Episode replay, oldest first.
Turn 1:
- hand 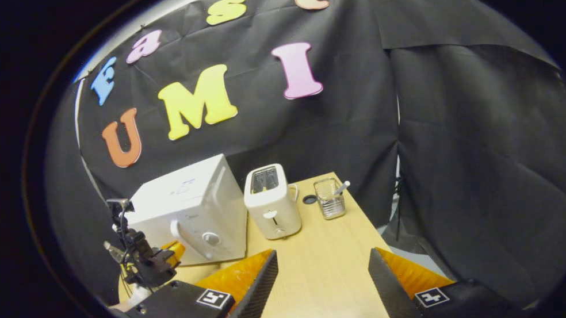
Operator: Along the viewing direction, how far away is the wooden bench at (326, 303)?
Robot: It's about 27.0 cm away.
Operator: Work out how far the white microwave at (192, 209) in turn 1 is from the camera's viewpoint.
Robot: It's roughly 37.0 cm from the lens.
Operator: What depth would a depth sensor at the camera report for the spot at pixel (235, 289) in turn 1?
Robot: I'd estimate 7.5 cm.
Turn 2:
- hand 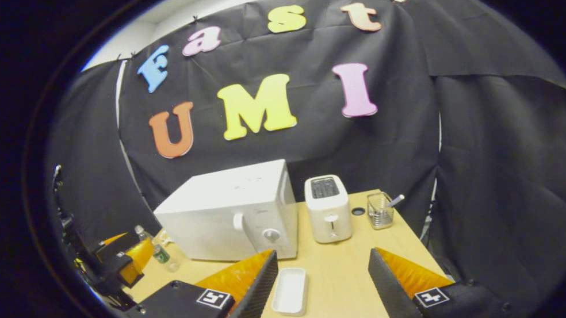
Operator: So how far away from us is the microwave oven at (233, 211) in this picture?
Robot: 43.2 cm or so.
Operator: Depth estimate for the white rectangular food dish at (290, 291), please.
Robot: Roughly 34.6 cm from the viewpoint.
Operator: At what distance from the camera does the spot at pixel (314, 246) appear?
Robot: Around 51.7 cm.
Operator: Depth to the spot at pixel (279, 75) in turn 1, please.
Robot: I'd estimate 73.0 cm.
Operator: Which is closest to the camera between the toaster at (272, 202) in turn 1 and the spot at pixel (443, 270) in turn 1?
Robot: It's the toaster at (272, 202) in turn 1.
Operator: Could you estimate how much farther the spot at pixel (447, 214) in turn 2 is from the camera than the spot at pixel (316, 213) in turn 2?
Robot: The spot at pixel (447, 214) in turn 2 sits 18.5 cm further back.
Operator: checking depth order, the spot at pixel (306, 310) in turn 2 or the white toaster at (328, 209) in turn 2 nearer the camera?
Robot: The spot at pixel (306, 310) in turn 2 is nearer the lens.
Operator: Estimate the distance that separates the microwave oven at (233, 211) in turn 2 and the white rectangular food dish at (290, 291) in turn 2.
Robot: Best guess: 27.3 cm.
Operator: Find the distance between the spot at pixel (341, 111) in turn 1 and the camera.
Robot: 79.0 cm from the camera.
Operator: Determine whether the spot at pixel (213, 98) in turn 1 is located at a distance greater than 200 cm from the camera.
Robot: no
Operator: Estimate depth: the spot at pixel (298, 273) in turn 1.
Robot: 37.7 cm.
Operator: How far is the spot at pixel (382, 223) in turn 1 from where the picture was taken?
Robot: That's 107.2 cm.
